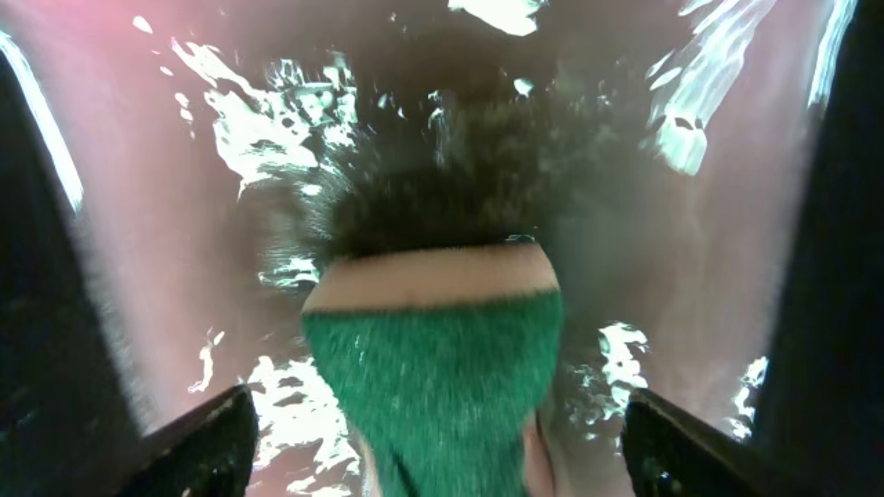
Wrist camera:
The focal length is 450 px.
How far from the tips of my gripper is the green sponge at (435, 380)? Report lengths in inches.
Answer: 0.5
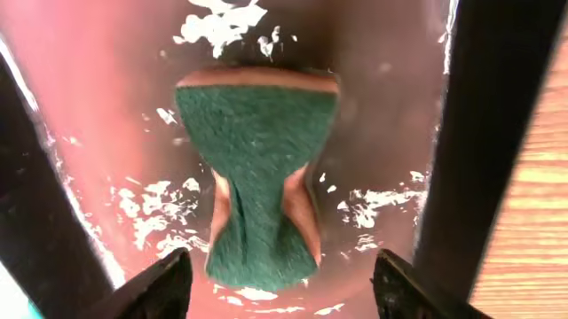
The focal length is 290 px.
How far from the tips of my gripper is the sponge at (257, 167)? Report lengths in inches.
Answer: 1.3
